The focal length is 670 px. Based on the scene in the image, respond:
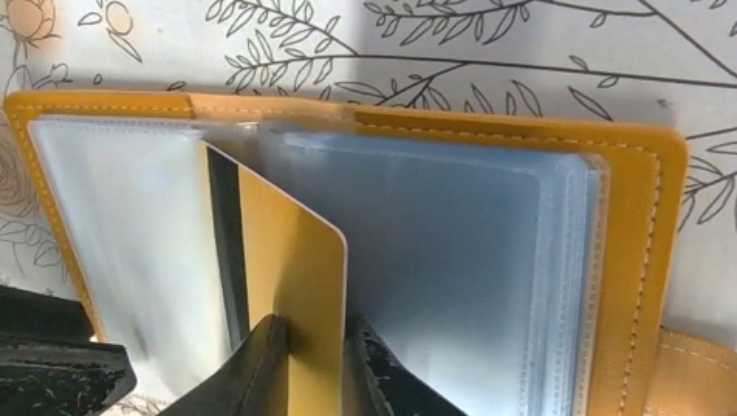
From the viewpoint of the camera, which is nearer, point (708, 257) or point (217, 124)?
point (708, 257)

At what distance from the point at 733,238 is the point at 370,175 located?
0.065 m

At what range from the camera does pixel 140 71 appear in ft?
0.520

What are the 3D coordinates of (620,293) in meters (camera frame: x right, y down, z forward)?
(0.045, 0.016, 0.124)

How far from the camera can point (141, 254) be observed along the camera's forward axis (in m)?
0.175

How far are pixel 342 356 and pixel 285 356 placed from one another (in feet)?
0.042

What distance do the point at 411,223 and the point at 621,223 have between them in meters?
0.038

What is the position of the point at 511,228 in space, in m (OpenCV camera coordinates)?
(0.026, 0.004, 0.124)

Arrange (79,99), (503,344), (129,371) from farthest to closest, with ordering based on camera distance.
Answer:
(129,371) → (79,99) → (503,344)

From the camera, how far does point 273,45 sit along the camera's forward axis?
0.141m

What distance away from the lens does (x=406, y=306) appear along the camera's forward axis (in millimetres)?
141

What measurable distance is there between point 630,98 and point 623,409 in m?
0.061

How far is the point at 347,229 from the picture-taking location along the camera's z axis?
14.0 cm

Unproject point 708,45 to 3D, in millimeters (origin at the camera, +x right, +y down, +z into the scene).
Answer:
(53, -25, 109)

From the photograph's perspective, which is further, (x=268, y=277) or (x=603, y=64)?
(x=268, y=277)

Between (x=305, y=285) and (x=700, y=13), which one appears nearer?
(x=700, y=13)

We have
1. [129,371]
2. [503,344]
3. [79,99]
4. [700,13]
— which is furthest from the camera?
[129,371]

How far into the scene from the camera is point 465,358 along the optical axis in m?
0.140

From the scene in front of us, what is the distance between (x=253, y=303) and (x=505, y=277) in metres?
0.060

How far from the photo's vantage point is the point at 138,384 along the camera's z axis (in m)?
0.211

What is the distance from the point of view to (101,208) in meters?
0.172

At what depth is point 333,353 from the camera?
14.0cm
